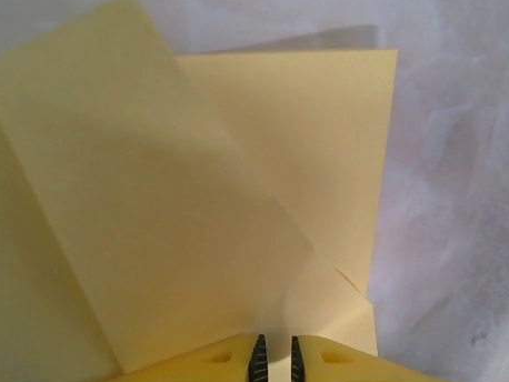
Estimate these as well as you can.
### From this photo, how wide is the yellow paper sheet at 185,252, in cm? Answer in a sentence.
The breadth of the yellow paper sheet at 185,252 is about 3.2 cm.

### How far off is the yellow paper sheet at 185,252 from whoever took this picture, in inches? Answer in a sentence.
The yellow paper sheet at 185,252 sits 2.9 in from the camera.

